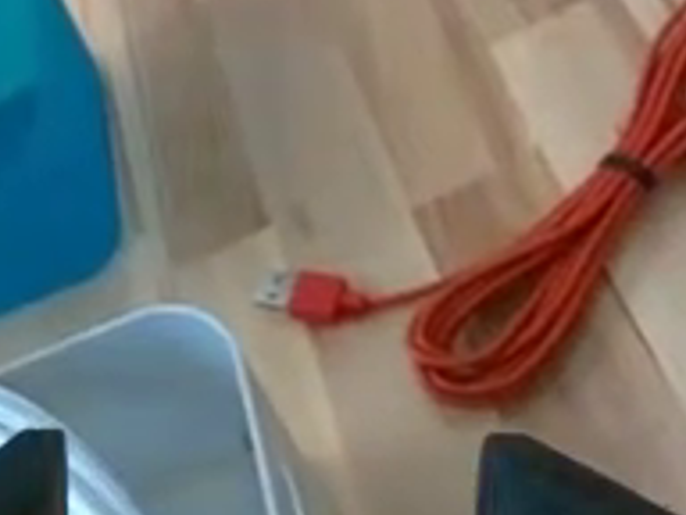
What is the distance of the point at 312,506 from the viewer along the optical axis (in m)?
0.30

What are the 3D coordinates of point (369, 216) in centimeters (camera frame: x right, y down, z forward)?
(0.7, -1.3, 38.7)

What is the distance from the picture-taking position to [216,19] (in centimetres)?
46.4

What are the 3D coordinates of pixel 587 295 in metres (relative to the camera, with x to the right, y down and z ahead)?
(0.068, 0.011, 0.339)

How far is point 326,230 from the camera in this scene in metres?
0.39

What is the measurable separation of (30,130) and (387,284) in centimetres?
17.9

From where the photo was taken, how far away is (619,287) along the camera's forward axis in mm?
344

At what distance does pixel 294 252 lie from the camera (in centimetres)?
39.0

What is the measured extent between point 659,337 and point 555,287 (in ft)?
0.10

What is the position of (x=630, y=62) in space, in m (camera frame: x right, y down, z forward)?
(0.089, -0.061, 0.384)

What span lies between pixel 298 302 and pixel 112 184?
0.09 metres

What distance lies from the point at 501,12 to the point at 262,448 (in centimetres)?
21.2

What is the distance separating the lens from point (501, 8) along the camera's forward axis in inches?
16.33

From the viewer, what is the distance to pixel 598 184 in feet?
1.14

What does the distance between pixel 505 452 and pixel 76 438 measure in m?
0.20

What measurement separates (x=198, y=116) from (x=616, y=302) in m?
0.18

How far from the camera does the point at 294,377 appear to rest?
1.194 feet

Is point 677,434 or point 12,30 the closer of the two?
point 677,434

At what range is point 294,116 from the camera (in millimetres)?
422
